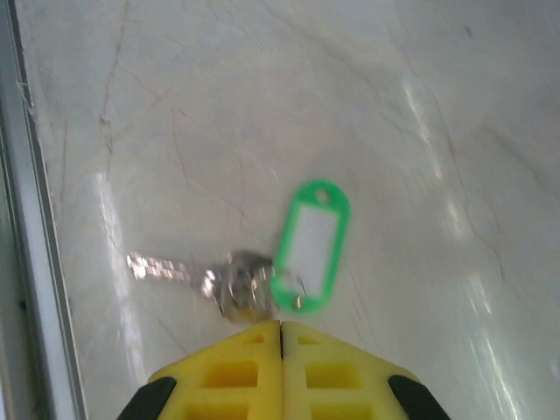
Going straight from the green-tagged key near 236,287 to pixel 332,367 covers 6 cm.
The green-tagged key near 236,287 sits 12 cm from the camera.
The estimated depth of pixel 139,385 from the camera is 11 cm.
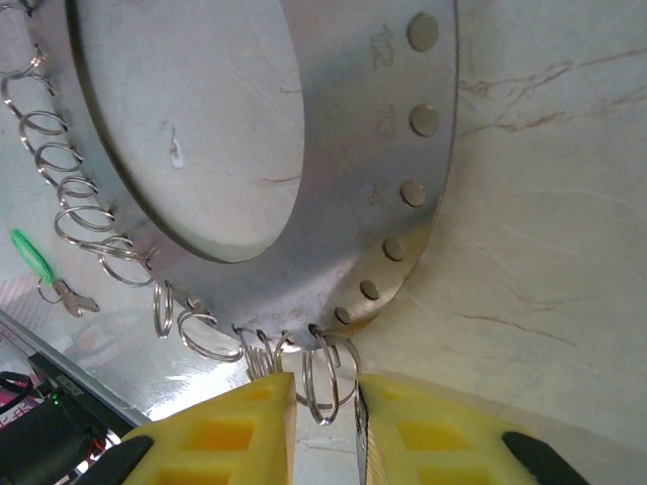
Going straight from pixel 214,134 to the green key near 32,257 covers 21 cm.
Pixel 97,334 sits 23 cm from the camera.
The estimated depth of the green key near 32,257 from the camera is 24 cm.
